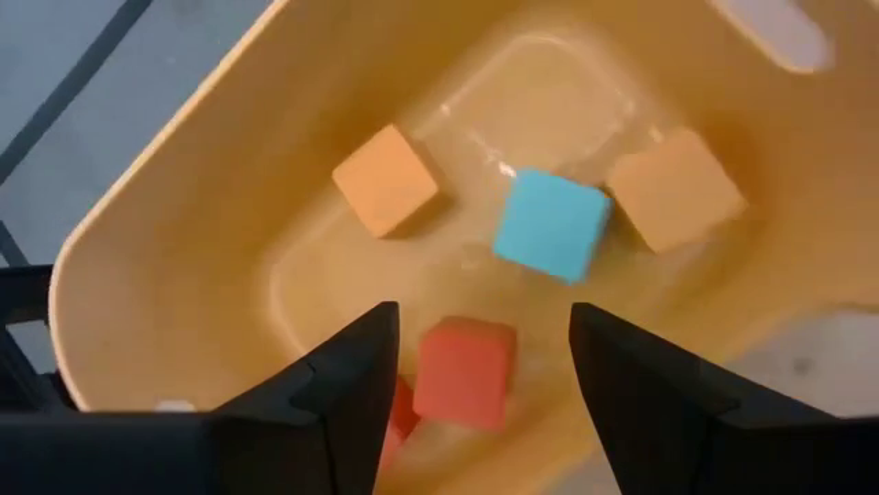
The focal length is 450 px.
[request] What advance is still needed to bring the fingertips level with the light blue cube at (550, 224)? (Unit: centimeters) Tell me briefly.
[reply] 3.8cm.
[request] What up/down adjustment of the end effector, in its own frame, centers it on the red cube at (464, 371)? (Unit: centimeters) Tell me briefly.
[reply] It's 3.2cm down.
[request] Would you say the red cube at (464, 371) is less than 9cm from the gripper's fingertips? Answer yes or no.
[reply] Yes
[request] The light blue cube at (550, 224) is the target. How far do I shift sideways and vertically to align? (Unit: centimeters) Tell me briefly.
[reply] 2.3cm right and 1.5cm up should do it.
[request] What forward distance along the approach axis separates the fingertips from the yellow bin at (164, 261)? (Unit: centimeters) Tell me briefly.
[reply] Roughly 4.6cm.
